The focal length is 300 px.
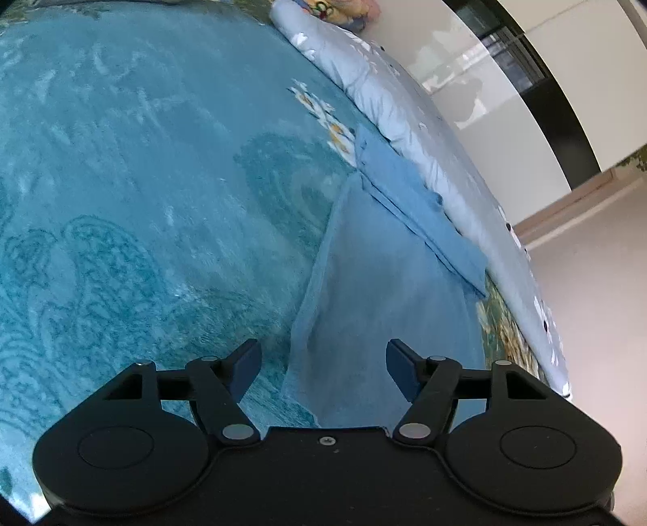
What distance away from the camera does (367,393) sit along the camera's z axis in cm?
20.4

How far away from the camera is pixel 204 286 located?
15.6cm

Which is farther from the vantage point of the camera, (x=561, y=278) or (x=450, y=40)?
(x=561, y=278)

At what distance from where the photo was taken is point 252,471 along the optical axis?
47 mm

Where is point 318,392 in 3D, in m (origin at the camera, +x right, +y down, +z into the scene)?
(-0.006, 0.075, 0.175)

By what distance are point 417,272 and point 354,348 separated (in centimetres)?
17.8

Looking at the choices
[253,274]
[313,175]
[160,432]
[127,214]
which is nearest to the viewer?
[160,432]

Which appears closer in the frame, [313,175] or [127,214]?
[127,214]

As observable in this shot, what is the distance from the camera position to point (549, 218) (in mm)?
2921

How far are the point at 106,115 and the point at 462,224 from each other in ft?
2.033

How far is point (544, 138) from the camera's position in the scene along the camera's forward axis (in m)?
1.385

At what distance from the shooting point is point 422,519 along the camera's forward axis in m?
0.035

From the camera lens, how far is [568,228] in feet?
8.656

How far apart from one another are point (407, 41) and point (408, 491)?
1.959 m

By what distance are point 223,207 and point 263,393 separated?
4.75 inches

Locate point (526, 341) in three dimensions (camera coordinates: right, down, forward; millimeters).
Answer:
(556, 201, 702)

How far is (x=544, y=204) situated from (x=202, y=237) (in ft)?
7.043

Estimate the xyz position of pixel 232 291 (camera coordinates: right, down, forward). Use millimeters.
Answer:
(-56, 12, 168)

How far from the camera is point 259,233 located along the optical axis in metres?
0.204

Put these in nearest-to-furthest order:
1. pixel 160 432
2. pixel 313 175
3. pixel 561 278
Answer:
pixel 160 432 → pixel 313 175 → pixel 561 278

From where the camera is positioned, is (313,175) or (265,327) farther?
(313,175)

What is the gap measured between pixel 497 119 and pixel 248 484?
78.43 inches

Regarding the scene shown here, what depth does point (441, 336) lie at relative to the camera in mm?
324
